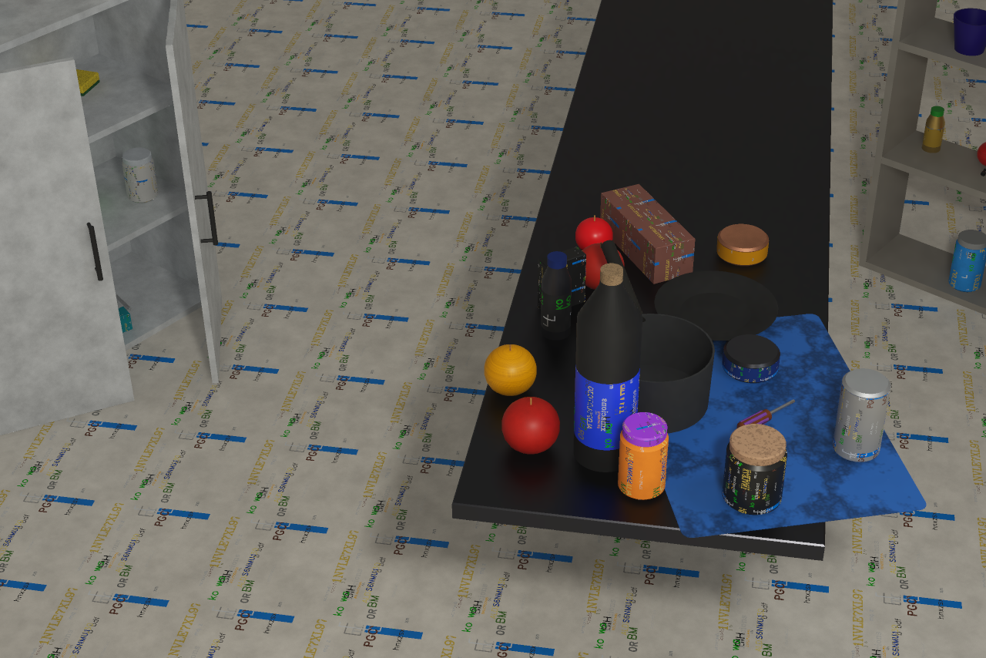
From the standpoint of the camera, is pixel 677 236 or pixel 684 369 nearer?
pixel 684 369

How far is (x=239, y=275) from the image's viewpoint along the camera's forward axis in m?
3.944

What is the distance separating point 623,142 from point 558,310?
65.1cm

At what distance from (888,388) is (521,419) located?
19.89 inches

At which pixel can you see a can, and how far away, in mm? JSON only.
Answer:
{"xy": [861, 414], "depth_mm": 2201}

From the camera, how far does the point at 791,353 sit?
97.09 inches

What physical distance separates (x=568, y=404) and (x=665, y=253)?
1.210 ft

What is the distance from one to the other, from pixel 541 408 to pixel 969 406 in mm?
1590

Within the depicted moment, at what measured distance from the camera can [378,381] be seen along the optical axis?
141.39 inches

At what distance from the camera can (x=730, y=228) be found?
2697mm

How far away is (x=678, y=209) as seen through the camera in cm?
281.6

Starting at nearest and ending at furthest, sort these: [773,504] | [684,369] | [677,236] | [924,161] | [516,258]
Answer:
[773,504], [684,369], [677,236], [924,161], [516,258]

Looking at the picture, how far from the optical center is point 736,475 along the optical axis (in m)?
2.137

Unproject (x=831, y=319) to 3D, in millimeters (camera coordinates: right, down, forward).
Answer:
(797, -23, 3770)

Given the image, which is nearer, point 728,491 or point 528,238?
point 728,491

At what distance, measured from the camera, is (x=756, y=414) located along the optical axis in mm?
2314

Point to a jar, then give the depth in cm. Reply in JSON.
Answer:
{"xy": [643, 456], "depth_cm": 214.2}

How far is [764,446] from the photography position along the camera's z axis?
212.6 cm

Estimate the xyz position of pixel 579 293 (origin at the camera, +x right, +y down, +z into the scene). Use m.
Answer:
(0.139, -0.056, 2.569)
